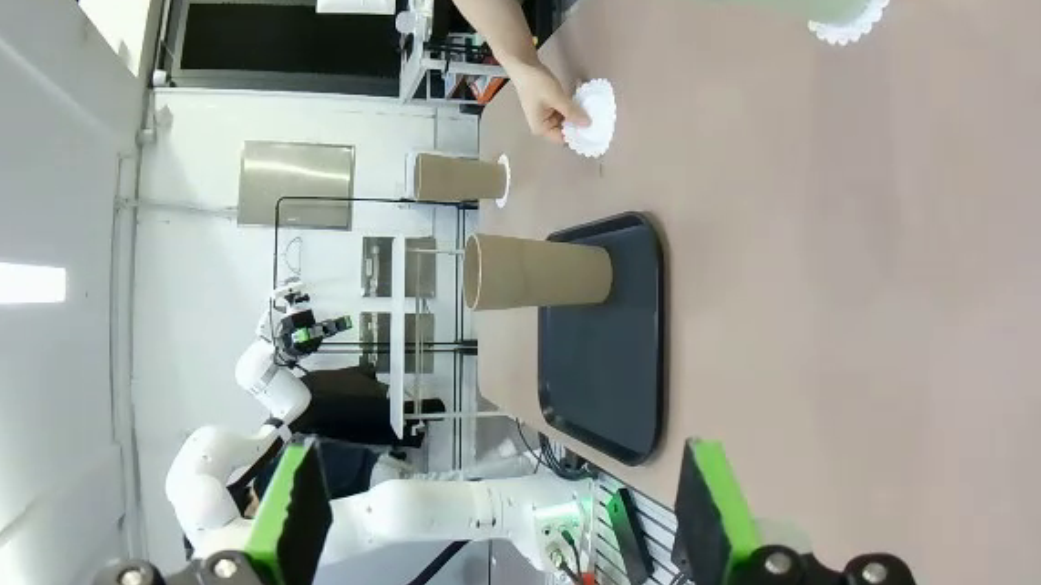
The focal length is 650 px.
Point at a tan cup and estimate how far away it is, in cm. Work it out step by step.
Position in the image: (509, 272)
Opposite edges: (463, 271), (611, 271)
Size in the image = 611 − 463 = 148 px
True size ≈ 16.9 cm
Distance from the camera = focal length × true size ÷ size in the image = 650 × 16.9 ÷ 148 = 74.2 cm
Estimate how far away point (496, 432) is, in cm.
435.7
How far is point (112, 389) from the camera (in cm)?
383.2
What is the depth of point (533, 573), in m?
3.620
